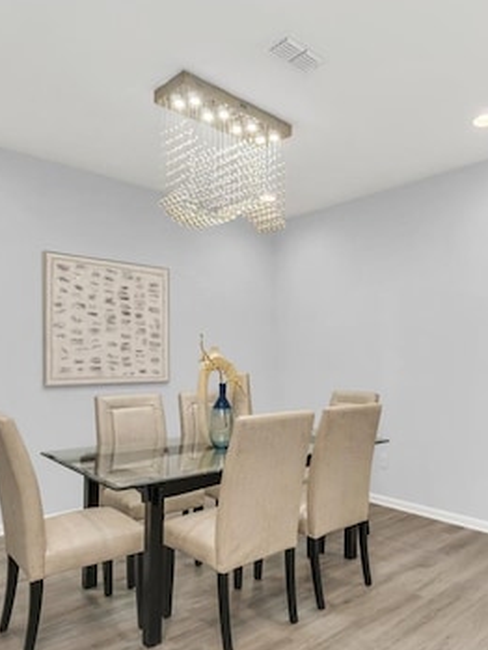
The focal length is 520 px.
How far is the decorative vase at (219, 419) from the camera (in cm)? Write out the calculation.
Edge pixels: (222, 381), (222, 450)
Actual size ~ 38.1 cm
Size in pixels = 450 - 381 = 69 px
Distance = focal length * actual size / size in pixels = 520 * 38.1 / 69 = 287.1 cm
